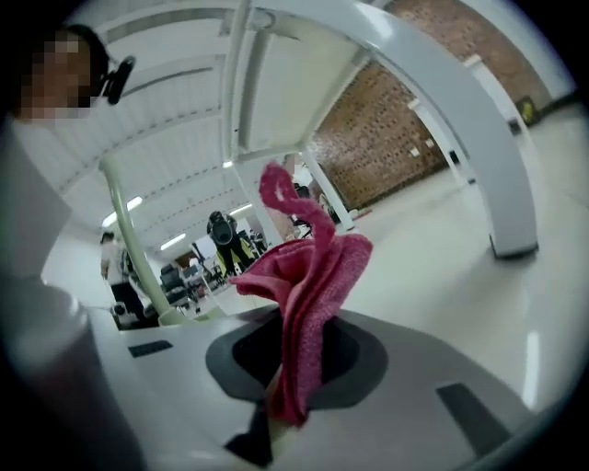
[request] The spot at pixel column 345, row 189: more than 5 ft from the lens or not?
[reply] Yes
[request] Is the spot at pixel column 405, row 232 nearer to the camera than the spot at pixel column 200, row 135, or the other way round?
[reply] spot at pixel column 405, row 232
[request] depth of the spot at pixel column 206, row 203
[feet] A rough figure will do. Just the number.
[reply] 15
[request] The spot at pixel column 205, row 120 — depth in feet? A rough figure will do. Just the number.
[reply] 6
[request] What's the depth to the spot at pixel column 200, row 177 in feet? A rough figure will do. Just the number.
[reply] 10
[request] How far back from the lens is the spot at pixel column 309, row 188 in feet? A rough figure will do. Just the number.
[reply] 11
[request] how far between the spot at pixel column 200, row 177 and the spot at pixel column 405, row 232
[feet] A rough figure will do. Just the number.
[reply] 14
